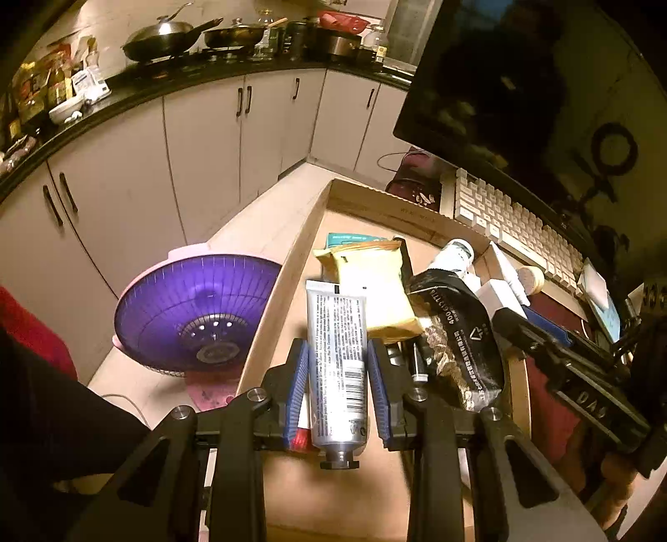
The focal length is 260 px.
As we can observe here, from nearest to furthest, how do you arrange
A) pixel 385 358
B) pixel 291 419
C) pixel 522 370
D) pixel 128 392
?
pixel 291 419, pixel 385 358, pixel 522 370, pixel 128 392

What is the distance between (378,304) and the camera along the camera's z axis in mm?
150

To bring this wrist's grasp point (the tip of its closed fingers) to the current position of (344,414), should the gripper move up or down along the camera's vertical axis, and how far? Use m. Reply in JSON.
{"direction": "down", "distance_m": 0.022}

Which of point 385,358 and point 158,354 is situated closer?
point 385,358

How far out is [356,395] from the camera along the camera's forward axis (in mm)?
106

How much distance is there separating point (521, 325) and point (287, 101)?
135.0 cm

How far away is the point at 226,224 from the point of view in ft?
3.85

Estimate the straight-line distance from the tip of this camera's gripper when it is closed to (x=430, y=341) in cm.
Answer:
6.7

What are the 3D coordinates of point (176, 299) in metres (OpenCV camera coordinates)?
(-0.263, 0.028, 0.370)

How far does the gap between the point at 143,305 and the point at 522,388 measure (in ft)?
1.68

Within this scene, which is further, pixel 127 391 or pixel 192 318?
pixel 127 391

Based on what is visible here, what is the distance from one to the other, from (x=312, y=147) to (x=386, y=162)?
512 mm

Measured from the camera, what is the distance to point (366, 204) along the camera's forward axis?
0.850ft

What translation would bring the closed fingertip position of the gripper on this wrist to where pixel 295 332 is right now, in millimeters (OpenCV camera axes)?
(-27, 0, 46)

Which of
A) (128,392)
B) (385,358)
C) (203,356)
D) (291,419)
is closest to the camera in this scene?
(291,419)

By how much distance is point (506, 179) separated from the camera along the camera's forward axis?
1.085 feet

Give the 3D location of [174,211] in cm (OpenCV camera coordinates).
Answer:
(-58.6, -25.9, 78.1)

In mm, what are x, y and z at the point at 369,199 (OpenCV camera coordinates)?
(37, -86, 255)

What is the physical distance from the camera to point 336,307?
0.13 metres

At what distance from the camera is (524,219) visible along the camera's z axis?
0.33m

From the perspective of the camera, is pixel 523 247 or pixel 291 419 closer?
pixel 291 419

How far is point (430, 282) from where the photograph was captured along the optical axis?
0.16 m

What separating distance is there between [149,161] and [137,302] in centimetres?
50.8

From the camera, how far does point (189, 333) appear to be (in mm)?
431

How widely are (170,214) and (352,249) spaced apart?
882 millimetres

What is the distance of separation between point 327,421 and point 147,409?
972 mm

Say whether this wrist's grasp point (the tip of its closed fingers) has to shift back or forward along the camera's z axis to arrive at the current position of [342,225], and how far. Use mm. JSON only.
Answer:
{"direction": "forward", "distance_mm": 128}
